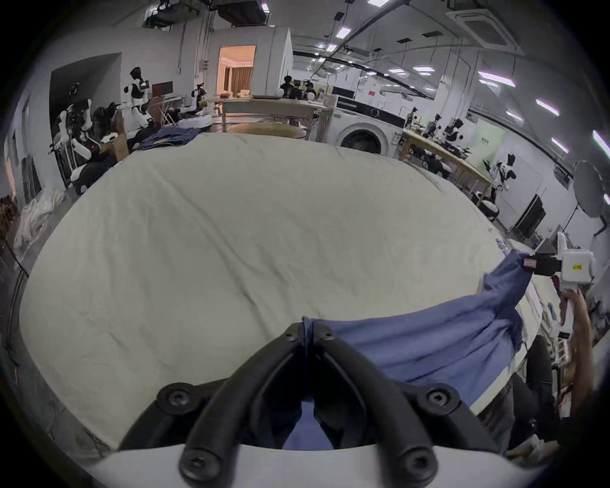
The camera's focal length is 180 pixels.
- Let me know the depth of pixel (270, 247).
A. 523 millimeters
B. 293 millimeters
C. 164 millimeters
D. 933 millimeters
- B. 293 millimeters
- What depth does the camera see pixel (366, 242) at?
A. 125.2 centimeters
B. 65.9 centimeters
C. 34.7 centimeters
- C. 34.7 centimeters
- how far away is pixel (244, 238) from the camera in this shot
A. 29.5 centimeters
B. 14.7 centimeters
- A. 29.5 centimeters
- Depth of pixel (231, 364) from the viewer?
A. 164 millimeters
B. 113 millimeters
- A. 164 millimeters
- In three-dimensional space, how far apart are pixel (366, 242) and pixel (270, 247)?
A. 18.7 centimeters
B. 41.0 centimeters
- A. 18.7 centimeters
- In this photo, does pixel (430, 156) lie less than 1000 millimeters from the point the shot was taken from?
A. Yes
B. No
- B. No
